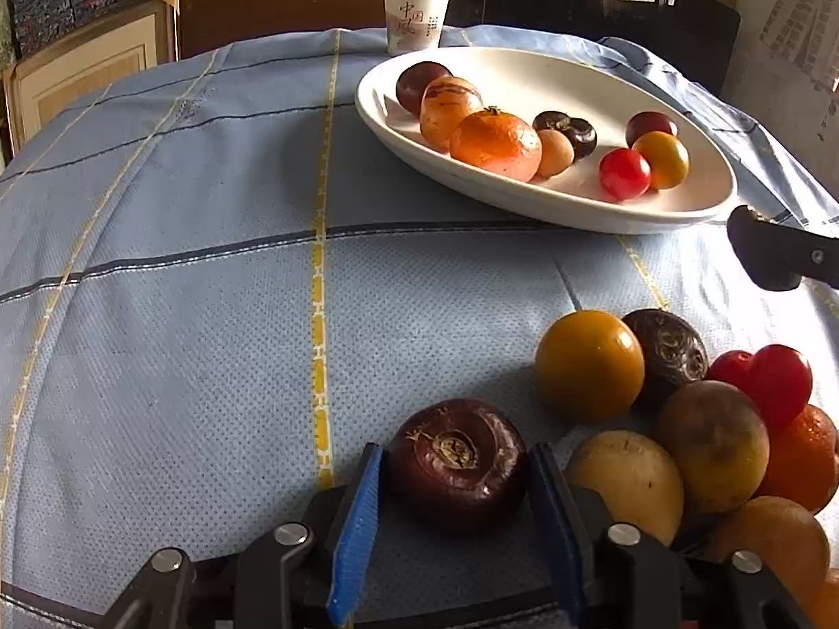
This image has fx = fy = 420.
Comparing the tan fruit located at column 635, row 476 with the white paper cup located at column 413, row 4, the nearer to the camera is the tan fruit.
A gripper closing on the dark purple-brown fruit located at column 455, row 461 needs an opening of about 0.039 m.
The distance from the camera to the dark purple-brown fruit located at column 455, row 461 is 0.114 m.
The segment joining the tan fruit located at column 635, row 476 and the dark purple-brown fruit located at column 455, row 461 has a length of 0.050 m.
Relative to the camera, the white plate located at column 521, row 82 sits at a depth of 0.312 m.
